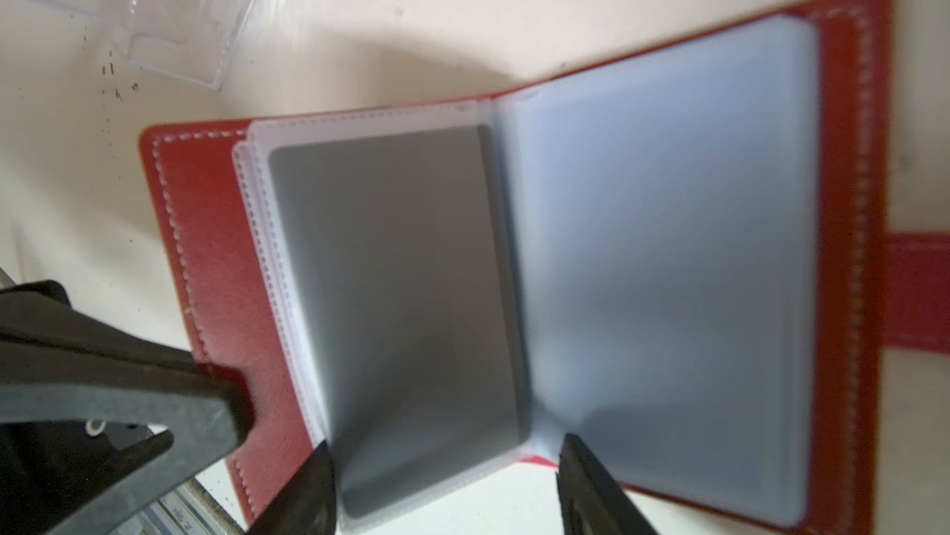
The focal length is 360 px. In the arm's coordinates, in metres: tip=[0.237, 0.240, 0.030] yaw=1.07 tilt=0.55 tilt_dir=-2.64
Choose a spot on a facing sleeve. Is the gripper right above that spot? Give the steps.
Facing sleeve: at (674, 273)
Going straight down, the gripper lands at: (446, 460)
Gap right in the image ~ 0.049 m
Gap up in the image ~ 0.048 m
Image right, in the arm's axes = (cos(yaw), sin(yaw)) = (cos(1.07), sin(1.07)) = (0.480, 0.877)
Image up, in the arm's axes = (-sin(yaw), cos(yaw)) = (-0.877, 0.480)
Move = gap right * image right + gap up * image up = 0.049 * (0.480, 0.877) + 0.048 * (-0.877, 0.480) = (-0.019, 0.066) m
Goal = tip + move = (0.237, 0.240) + (-0.019, 0.066) = (0.218, 0.306) m
Distance to move = sqrt((-0.019)**2 + 0.066**2) = 0.069 m
Lined up (within 0.02 m)? 0.069 >= 0.02, so no
